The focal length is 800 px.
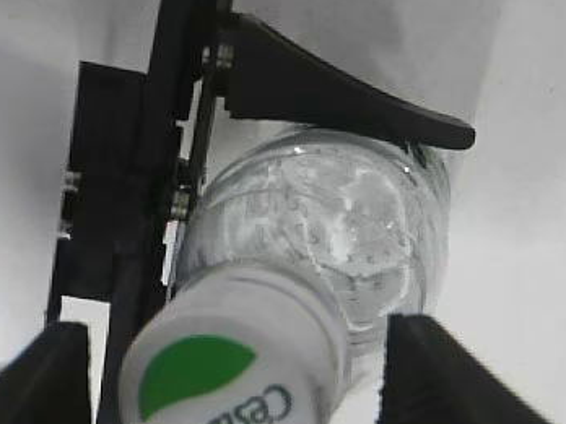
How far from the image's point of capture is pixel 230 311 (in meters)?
0.12

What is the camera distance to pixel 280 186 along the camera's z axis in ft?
0.57

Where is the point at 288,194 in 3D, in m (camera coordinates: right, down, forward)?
(0.001, -0.004, 0.172)

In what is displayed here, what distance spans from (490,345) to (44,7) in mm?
217

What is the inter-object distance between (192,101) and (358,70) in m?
0.08

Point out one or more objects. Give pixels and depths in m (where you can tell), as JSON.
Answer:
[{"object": "cap", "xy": [228, 395], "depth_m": 0.124}, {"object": "bottle", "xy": [332, 224]}]

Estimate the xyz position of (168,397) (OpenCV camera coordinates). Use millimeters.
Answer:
(-18, 30, 127)

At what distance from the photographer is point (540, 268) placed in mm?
290

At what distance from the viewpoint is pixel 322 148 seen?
0.18m

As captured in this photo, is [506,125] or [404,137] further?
[506,125]

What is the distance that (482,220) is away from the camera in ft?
0.95

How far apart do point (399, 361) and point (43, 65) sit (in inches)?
3.37

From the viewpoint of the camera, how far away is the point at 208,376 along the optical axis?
124 mm

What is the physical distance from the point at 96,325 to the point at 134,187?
5.90 inches

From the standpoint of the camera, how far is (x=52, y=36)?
0.15 meters

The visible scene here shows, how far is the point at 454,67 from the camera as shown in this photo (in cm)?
27.3

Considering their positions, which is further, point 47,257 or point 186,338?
point 47,257

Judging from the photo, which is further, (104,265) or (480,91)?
(480,91)
